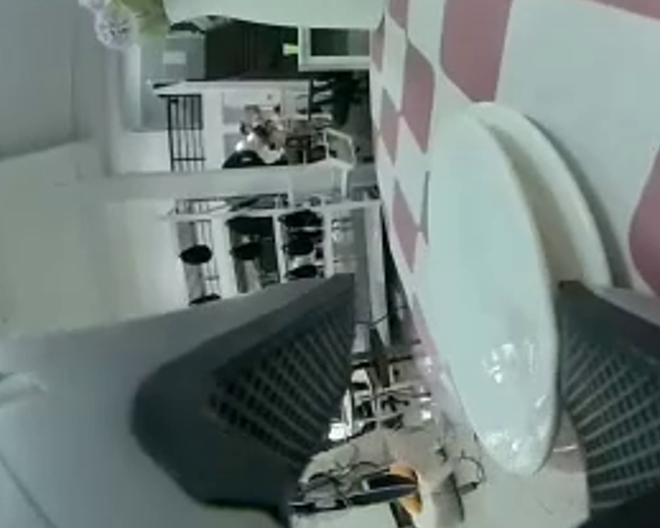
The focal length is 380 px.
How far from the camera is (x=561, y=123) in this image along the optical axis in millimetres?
110

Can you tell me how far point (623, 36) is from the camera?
7.1cm

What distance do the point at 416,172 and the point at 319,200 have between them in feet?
10.066

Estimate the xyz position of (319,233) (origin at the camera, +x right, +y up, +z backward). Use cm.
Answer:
(-9.0, 25.4, -344.1)

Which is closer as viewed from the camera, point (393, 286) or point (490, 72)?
point (490, 72)

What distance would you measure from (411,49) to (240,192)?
345.3cm

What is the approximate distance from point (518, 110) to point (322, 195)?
3.286 m

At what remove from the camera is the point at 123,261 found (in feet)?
13.331

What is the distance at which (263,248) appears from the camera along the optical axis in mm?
3416

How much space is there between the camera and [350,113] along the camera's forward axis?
3.289 meters

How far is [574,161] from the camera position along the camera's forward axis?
0.353 feet

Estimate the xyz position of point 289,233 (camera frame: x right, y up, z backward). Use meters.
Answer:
(-0.340, 0.245, -3.393)

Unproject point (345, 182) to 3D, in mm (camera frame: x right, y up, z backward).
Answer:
(109, 643, -3158)

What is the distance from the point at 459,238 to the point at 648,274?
10.7 centimetres

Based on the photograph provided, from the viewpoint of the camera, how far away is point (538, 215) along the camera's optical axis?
4.61 inches

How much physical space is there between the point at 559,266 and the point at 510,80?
0.082 m

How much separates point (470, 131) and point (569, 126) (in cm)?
5.5

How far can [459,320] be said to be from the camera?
209 mm

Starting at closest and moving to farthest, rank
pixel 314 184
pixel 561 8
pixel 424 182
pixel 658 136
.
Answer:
pixel 658 136, pixel 561 8, pixel 424 182, pixel 314 184

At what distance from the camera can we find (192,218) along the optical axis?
10.629ft

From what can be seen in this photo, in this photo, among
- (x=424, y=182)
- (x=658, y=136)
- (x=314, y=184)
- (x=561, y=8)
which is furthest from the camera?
(x=314, y=184)
